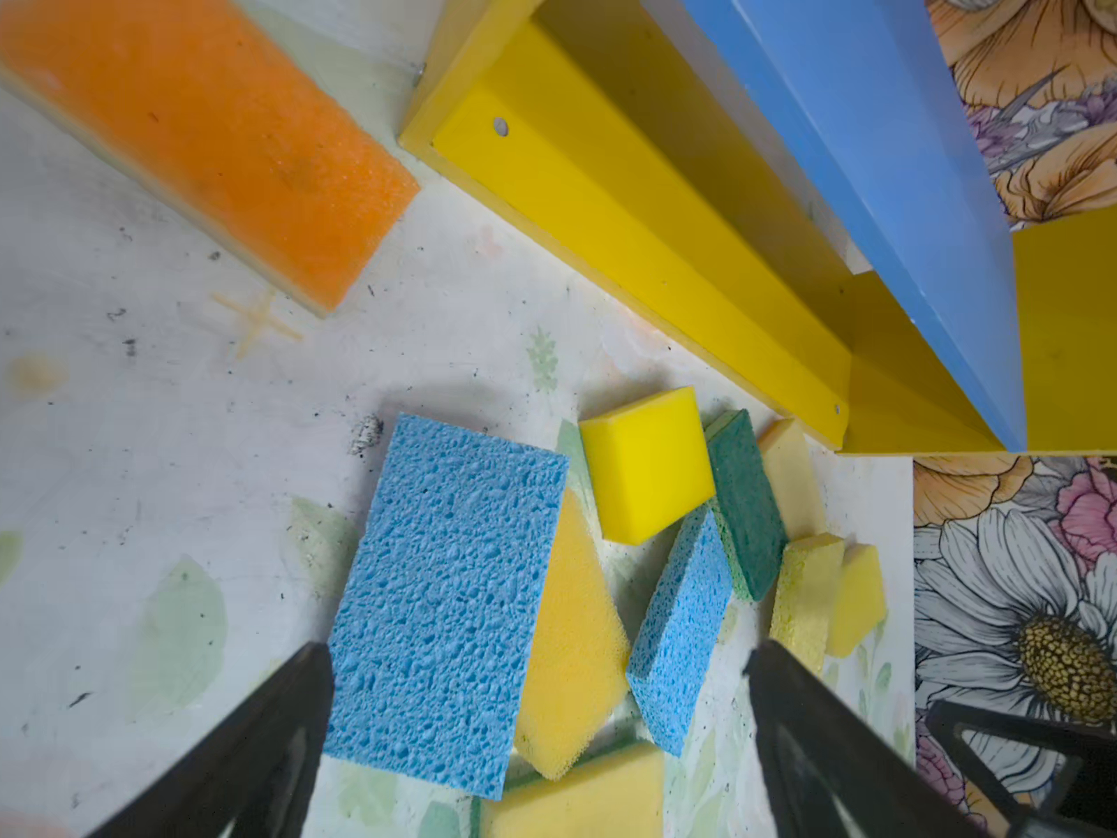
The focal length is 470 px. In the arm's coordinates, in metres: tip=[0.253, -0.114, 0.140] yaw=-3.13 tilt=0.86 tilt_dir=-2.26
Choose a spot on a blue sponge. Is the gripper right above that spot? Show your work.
Blue sponge: at (437, 615)
Spot straight below the gripper: (359, 580)
Offset right in the image: about 0.026 m
Offset up in the image: about -0.013 m
Image right, in the arm's axes = (cos(yaw), sin(yaw)) = (cos(-3.13), sin(-3.13)) = (-1.000, -0.012)
Image up, in the arm's axes = (-sin(yaw), cos(yaw)) = (0.012, -1.000)
Move = offset right * image right + offset up * image up = 0.026 * (-1.000, -0.012) + (-0.013) * (0.012, -1.000) = (-0.026, 0.013) m
Target = tip + move = (0.253, -0.114) + (-0.026, 0.013) = (0.227, -0.101) m
Distance to move = sqrt((-0.026)^2 + 0.013^2) = 0.029 m
Lined up (within 0.02 m)? 0.029 >= 0.02, so no
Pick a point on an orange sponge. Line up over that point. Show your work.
Orange sponge: at (167, 82)
Spot straight below the gripper: (359, 580)
Offset right in the image: about -0.075 m
Offset up in the image: about 0.159 m
Image right, in the arm's axes = (cos(yaw), sin(yaw)) = (cos(-3.13), sin(-3.13)) = (-1.000, -0.012)
Image up, in the arm's axes = (-sin(yaw), cos(yaw)) = (0.012, -1.000)
Move = offset right * image right + offset up * image up = -0.075 * (-1.000, -0.012) + 0.159 * (0.012, -1.000) = (0.077, -0.158) m
Target = tip + move = (0.253, -0.114) + (0.077, -0.158) = (0.330, -0.272) m
Distance to move = sqrt(0.077^2 + (-0.158)^2) = 0.176 m
Already lined up (within 0.02 m)? 0.176 >= 0.02, so no
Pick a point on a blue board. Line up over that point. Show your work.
Blue board: at (842, 74)
Spot straight below the gripper: (359, 580)
Offset right in the image: about 0.138 m
Offset up in the image: about 0.188 m
Image right, in the arm's axes = (cos(yaw), sin(yaw)) = (cos(-3.13), sin(-3.13)) = (-1.000, -0.012)
Image up, in the arm's axes = (-sin(yaw), cos(yaw)) = (0.012, -1.000)
Move = offset right * image right + offset up * image up = 0.138 * (-1.000, -0.012) + 0.188 * (0.012, -1.000) = (-0.136, -0.190) m
Target = tip + move = (0.253, -0.114) + (-0.136, -0.190) = (0.117, -0.304) m
Distance to move = sqrt((-0.136)^2 + (-0.190)^2) = 0.234 m
Already lined up (within 0.02 m)? 0.234 >= 0.02, so no
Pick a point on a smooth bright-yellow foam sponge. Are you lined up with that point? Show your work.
Smooth bright-yellow foam sponge: at (646, 449)
Spot straight below the gripper: (359, 580)
Offset right in the image: about 0.158 m
Offset up in the image: about 0.054 m
Image right, in the arm's axes = (cos(yaw), sin(yaw)) = (cos(-3.13), sin(-3.13)) = (-1.000, -0.012)
Image up, in the arm's axes = (-sin(yaw), cos(yaw)) = (0.012, -1.000)
Move = offset right * image right + offset up * image up = 0.158 * (-1.000, -0.012) + 0.054 * (0.012, -1.000) = (-0.157, -0.056) m
Target = tip + move = (0.253, -0.114) + (-0.157, -0.056) = (0.096, -0.170) m
Distance to move = sqrt((-0.157)^2 + (-0.056)^2) = 0.167 m
Lined up (within 0.02 m)? 0.167 >= 0.02, so no
